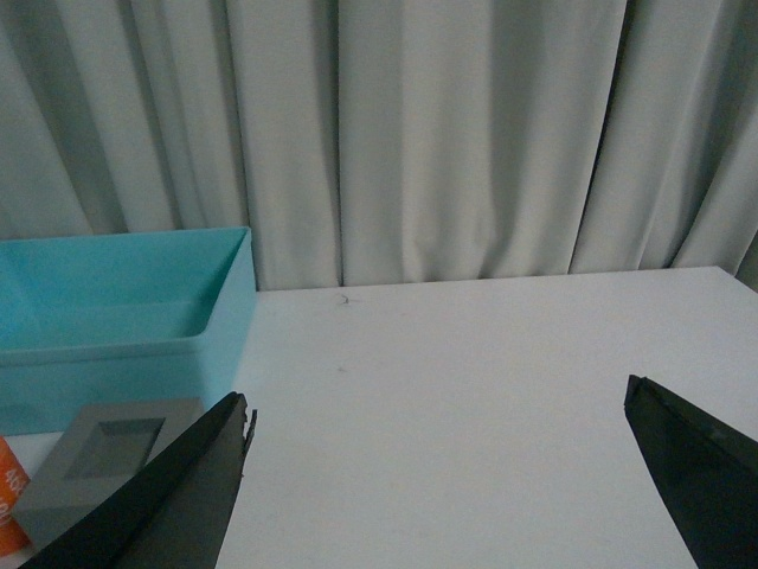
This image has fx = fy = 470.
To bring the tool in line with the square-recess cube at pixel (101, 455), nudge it left.
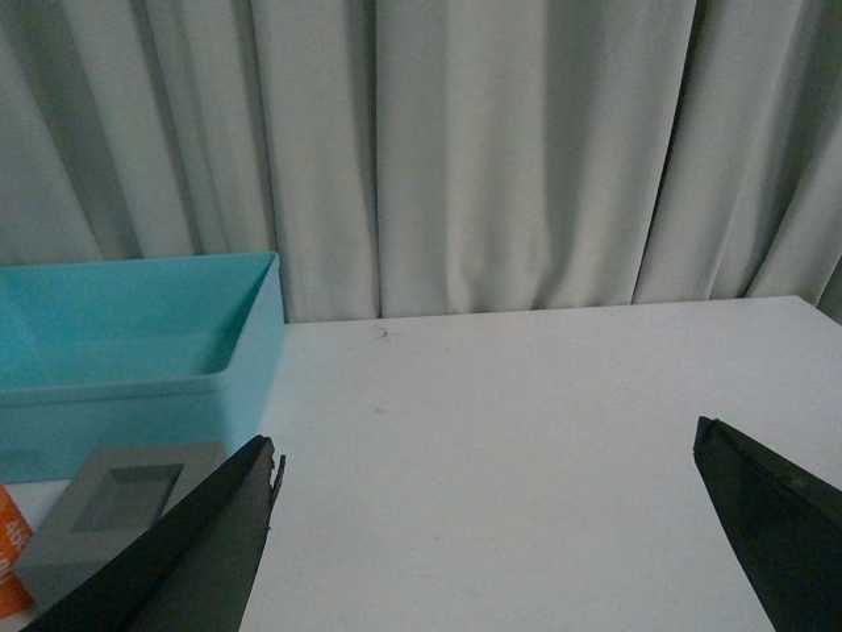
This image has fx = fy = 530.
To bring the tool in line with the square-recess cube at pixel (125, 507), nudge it left.
